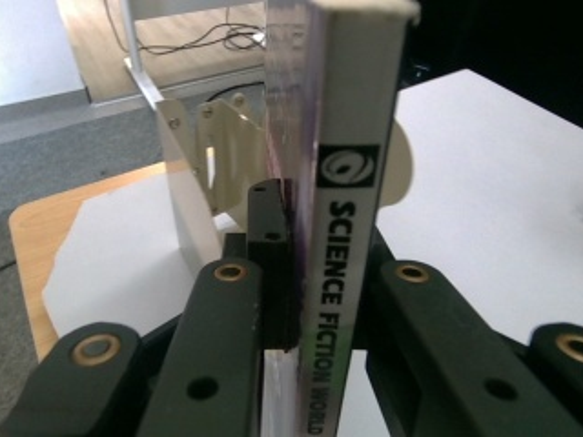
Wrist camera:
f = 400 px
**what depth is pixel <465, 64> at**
172.6 cm

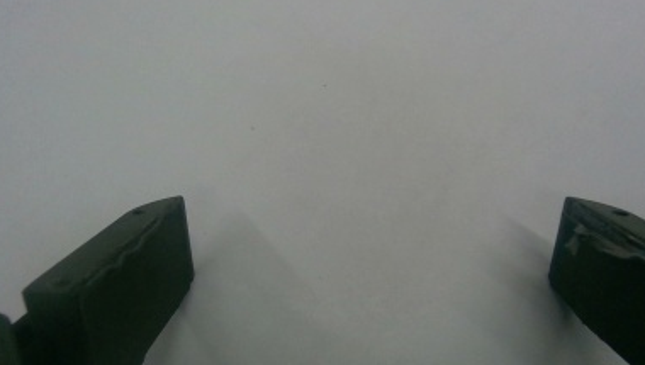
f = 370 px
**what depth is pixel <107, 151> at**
11.9 cm

